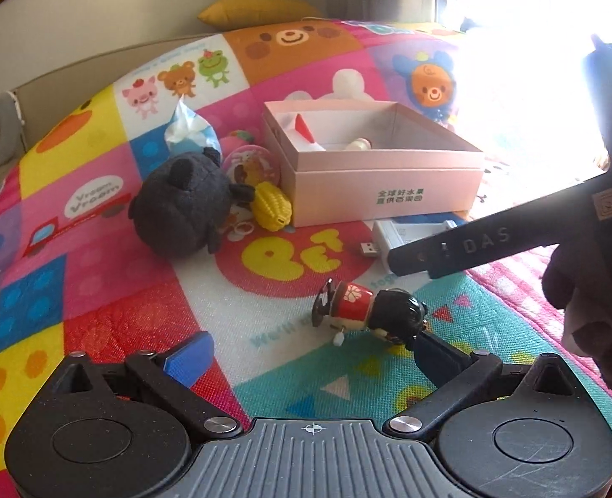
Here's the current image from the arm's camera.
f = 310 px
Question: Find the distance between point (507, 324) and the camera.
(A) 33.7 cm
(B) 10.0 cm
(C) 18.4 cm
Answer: C

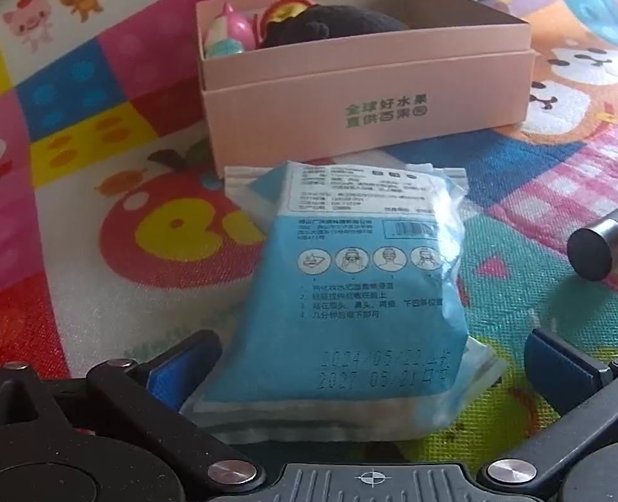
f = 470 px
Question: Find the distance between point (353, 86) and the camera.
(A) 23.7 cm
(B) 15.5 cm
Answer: A

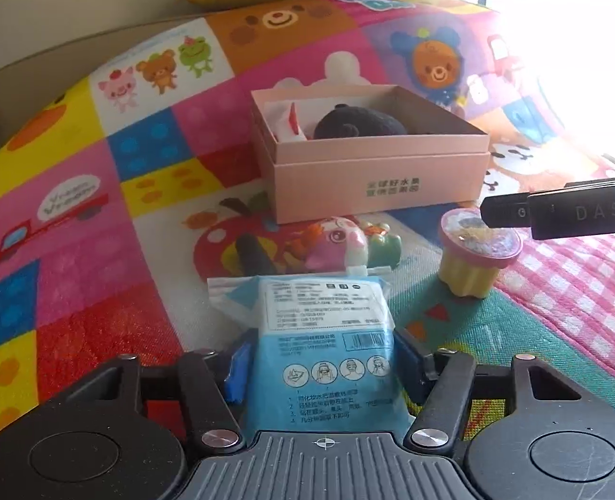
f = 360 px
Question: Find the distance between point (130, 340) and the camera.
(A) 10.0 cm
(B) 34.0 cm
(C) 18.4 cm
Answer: C

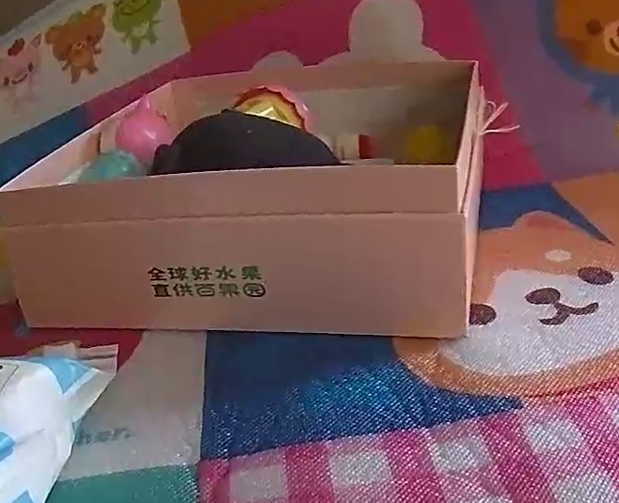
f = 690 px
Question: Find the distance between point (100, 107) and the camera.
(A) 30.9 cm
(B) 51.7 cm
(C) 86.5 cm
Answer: B

